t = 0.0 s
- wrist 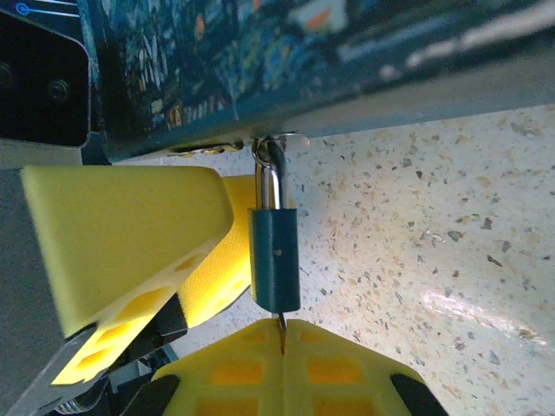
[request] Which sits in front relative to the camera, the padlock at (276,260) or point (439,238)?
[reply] the padlock at (276,260)
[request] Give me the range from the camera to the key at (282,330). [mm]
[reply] 84 millimetres
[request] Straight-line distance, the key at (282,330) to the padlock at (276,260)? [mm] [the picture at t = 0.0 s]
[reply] 18 millimetres
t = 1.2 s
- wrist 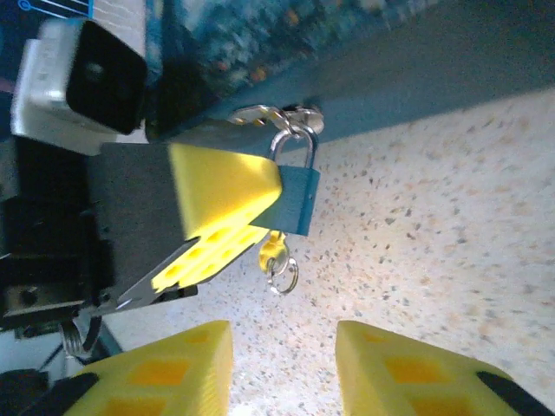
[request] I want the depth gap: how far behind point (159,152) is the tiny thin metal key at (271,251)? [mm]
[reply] 26 millimetres
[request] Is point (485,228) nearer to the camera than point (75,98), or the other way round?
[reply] point (485,228)
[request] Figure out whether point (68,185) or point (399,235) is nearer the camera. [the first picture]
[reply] point (68,185)
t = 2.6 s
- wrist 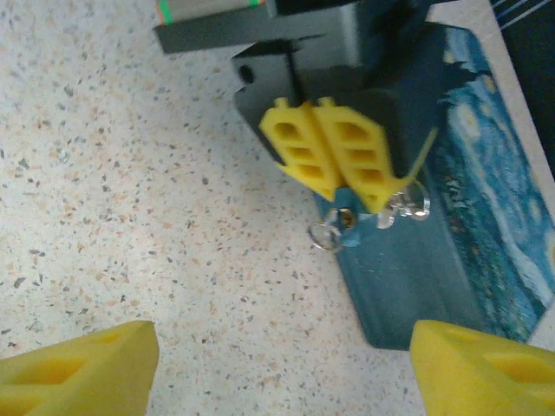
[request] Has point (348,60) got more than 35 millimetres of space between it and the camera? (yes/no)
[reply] yes
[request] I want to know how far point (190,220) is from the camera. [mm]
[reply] 165 millimetres
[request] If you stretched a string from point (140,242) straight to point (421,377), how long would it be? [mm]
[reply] 120 millimetres
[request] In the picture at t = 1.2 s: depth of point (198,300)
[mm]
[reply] 287 millimetres
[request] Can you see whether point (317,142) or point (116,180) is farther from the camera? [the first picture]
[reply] point (317,142)
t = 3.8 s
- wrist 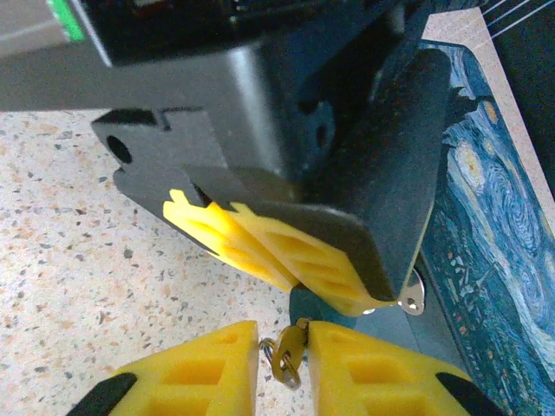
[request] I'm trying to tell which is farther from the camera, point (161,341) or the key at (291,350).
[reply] point (161,341)
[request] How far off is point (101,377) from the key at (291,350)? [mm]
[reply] 73 millimetres
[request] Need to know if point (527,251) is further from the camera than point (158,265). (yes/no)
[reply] yes
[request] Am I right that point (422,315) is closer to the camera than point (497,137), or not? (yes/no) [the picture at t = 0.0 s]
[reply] no
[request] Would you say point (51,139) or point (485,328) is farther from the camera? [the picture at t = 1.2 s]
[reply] point (51,139)
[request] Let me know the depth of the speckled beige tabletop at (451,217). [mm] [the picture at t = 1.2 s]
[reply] 134 millimetres
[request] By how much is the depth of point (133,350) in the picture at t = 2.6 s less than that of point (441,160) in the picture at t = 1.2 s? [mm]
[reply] 56 millimetres
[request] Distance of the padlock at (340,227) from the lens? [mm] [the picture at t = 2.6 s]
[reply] 128 millimetres
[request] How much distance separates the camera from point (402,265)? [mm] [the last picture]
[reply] 60 millimetres
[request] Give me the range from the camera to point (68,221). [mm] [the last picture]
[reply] 122 millimetres
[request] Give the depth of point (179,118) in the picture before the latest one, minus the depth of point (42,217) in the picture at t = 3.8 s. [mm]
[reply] 56 millimetres
